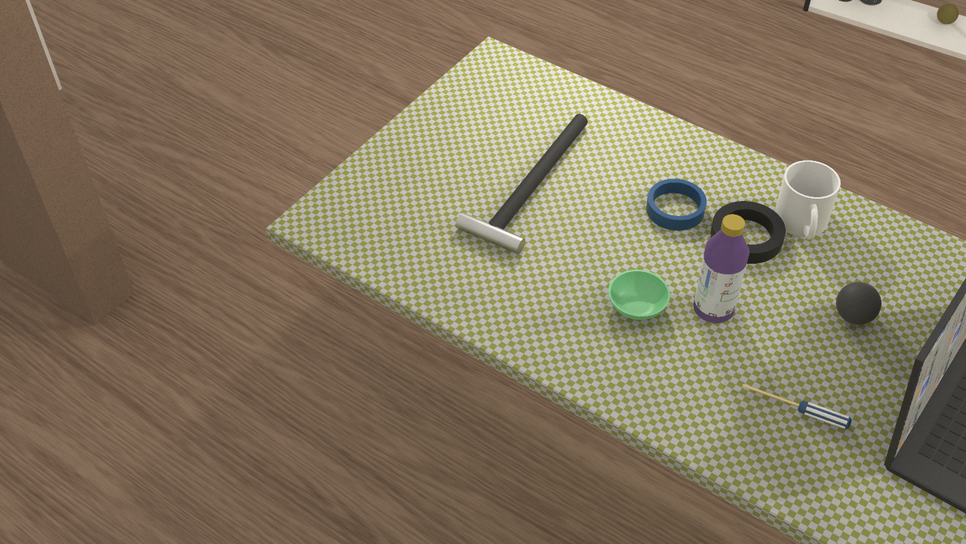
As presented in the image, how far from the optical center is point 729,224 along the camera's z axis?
1501mm

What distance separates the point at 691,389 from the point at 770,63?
1.722 m

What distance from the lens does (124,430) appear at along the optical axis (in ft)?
7.384

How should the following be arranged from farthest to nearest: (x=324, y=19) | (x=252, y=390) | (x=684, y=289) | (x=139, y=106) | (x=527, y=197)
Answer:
1. (x=324, y=19)
2. (x=139, y=106)
3. (x=252, y=390)
4. (x=527, y=197)
5. (x=684, y=289)

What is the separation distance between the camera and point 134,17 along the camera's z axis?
125.39 inches

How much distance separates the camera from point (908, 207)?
265.4 cm

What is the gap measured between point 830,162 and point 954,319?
4.753 ft

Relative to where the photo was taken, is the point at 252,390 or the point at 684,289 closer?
the point at 684,289

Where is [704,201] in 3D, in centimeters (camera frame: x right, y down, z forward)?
(35.0, -11.1, 175.2)

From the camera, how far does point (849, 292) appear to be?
1.584 m

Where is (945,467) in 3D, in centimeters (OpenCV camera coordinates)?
(60.1, 25.4, 144.2)

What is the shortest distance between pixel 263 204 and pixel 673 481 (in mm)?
1184

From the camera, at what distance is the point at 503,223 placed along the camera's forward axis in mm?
1729

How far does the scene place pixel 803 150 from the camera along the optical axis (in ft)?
9.152

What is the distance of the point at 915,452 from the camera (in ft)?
4.782

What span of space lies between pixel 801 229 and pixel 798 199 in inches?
2.35

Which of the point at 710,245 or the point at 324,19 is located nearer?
the point at 710,245
